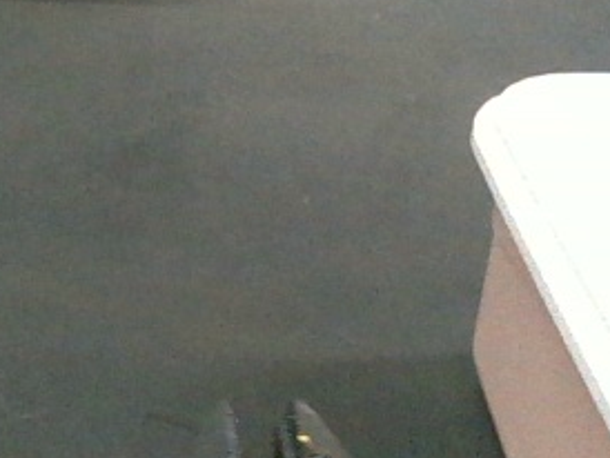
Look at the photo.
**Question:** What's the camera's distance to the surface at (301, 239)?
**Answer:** 61.2 cm

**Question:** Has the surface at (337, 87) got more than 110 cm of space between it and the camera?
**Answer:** no

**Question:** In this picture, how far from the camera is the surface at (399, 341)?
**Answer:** 52.6 cm

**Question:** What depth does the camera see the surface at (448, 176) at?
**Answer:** 71.3 cm

